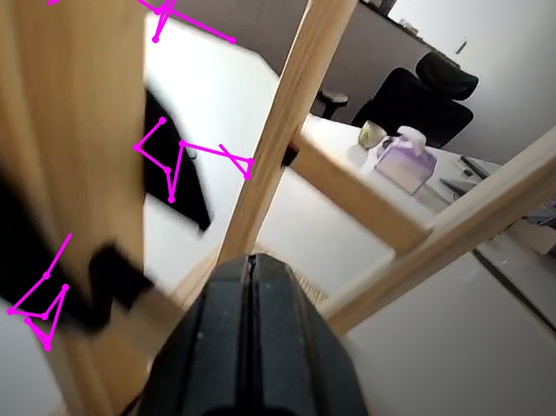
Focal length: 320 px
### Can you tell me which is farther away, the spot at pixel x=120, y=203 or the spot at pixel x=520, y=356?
The spot at pixel x=520, y=356.

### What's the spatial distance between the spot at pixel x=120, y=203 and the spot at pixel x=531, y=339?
58.6 cm.

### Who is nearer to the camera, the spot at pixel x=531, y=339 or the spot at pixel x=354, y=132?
The spot at pixel x=531, y=339.

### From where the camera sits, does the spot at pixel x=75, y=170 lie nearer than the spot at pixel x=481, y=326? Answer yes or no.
Yes.

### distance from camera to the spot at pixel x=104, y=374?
11.7 cm.

